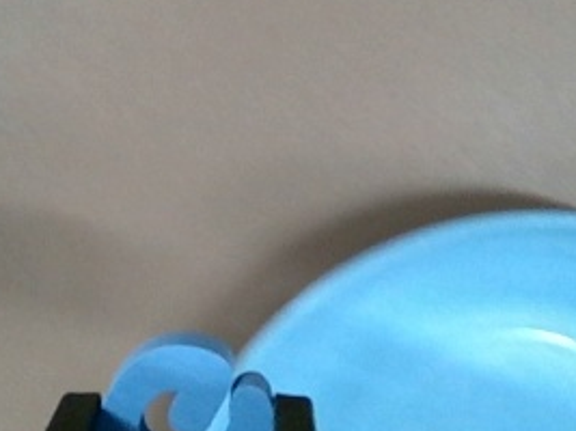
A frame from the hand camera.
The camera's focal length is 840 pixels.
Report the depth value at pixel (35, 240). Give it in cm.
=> 24.4 centimeters
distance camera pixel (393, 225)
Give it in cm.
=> 25.1 centimeters
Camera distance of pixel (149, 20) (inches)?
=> 9.3 inches
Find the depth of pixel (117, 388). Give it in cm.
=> 15.2 centimeters
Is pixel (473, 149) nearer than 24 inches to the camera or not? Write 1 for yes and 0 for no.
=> 1
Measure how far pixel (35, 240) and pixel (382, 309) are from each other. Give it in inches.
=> 4.0 inches
